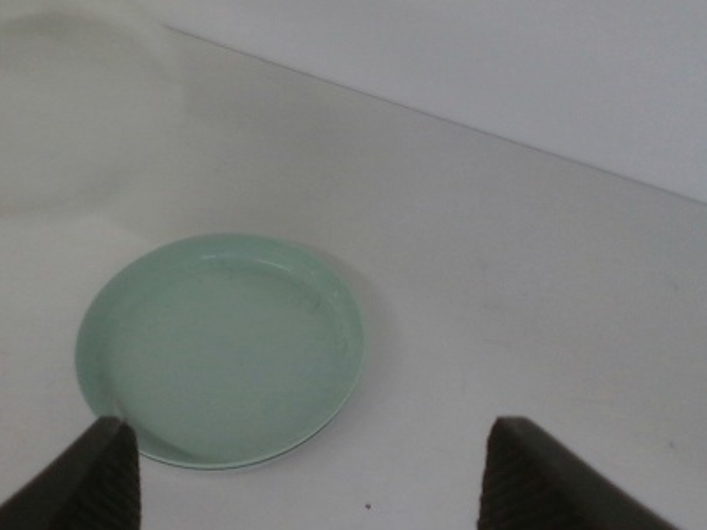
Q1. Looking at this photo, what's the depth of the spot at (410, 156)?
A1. 643 millimeters.

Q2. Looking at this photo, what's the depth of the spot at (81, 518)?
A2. 85 millimeters.

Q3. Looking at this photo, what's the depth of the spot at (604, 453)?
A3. 481 millimeters.

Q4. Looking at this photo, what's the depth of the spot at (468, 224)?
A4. 597 millimeters.

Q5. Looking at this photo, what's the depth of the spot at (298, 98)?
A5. 687 millimeters.

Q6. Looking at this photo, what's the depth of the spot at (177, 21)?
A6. 748 millimeters.

